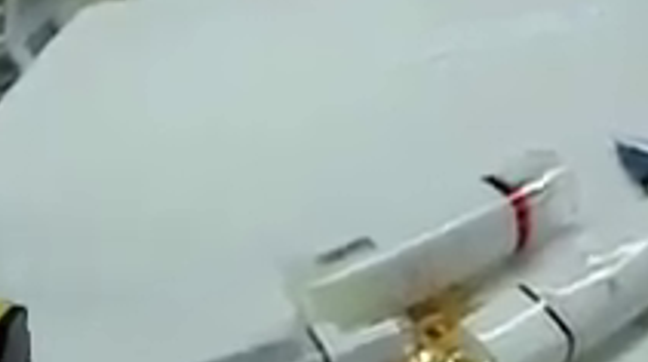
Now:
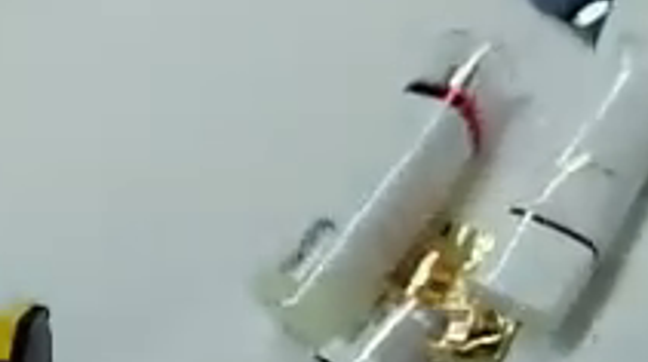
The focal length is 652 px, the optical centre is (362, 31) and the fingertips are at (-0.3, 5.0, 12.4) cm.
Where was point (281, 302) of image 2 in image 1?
[303, 281]
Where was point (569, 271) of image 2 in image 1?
[542, 347]
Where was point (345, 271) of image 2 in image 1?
[367, 280]
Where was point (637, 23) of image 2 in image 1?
out of view
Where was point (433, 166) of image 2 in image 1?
[474, 241]
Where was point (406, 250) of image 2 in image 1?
[425, 297]
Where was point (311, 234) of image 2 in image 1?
[352, 245]
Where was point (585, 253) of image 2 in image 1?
[563, 341]
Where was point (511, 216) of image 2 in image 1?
[522, 295]
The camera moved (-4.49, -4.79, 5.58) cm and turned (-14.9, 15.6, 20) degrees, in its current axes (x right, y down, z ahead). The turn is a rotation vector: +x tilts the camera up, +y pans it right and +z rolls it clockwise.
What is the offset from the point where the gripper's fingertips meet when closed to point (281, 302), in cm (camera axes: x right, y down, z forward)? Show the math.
In image 1: (303, 281)
Lens distortion: significant, but it mostly cancels in the depth
With the camera's turn undone = (303, 281) rotated by (14.9, -15.6, -20) degrees = (189, 145)
Shift in y = 145 - 302 = -157 px
Pixels from centre = 145 - 31 = 114 px
Depth = (focal length · move down - pixels from centre · move ahead) / shift = (652 · (-4.79) - 114 · 5.58) / (-157) = (-3123.08 - 636.12) / (-157) = -3759.2 / (-157) = 23.9 cm
Right of the camera ≈ -3.2 cm
Down from the camera ≈ 10.6 cm
Offset = (right, down, depth) - fingertips = (-3.2, 10.6, 23.9) - (-0.3, 5.0, 12.4) = (-2.9, 5.6, 11.5) cm
If I closed now, would that point be between the fingertips? no
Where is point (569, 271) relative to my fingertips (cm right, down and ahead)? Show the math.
In image 1: (542, 347)
Lens distortion: significant, but it mostly cancels in the depth
With the camera's turn undone = (542, 347) rotated by (14.9, -15.6, -20) degrees = (414, 109)
Shift in y = 109 - 271 = -162 px
Pixels from centre = 109 - 31 = 78 px
Depth = (focal length · move down - pixels from centre · move ahead) / shift = (652 · (-4.79) - 78 · 5.58) / (-162) = (-3123.08 - 435.24) / (-162) = -3558.32 / (-162) = 22.0 cm
Right of the camera ≈ 7.6 cm
Down from the camera ≈ 8.8 cm
Offset = (right, down, depth) - fingertips = (7.6, 8.8, 22.0) - (-0.3, 5.0, 12.4) = (7.9, 3.8, 9.6) cm
If I closed now, would that point be between the fingertips? no
